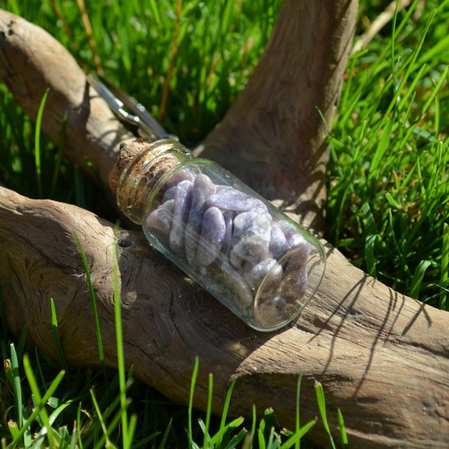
[INFO] longest side of the cork stopper: 14 millimetres
[INFO] the purple tumbled stone located at [197, 213] span: 15 millimetres
[INFO] longest extent of the glass vial: 37 millimetres
